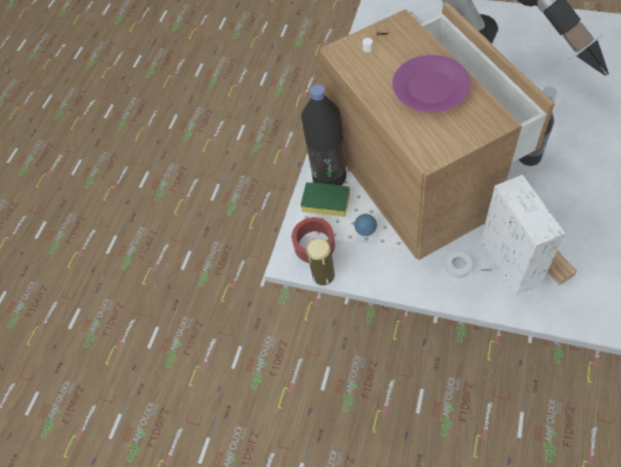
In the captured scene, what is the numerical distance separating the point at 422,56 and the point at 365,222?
0.39 metres

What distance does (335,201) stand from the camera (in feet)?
4.90

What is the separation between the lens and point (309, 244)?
132.0 cm

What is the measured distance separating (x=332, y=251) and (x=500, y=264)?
15.05 inches

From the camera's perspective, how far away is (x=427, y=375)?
1.95 metres

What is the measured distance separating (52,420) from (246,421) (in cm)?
63.7

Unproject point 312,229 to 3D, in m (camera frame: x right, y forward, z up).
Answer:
(0.007, 1.482, 0.010)

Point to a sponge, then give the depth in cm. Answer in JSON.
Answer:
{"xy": [325, 199], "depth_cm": 149.8}

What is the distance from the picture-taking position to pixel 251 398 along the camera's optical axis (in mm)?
1981

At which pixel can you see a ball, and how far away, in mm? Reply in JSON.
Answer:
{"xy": [365, 224], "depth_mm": 1427}

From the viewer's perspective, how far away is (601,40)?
5.611ft

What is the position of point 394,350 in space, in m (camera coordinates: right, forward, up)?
(0.275, 2.007, -0.383)

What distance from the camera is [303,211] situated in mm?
1519

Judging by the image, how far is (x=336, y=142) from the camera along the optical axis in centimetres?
140.4

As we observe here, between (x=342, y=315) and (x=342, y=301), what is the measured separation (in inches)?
2.06

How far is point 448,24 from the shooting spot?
4.587 feet
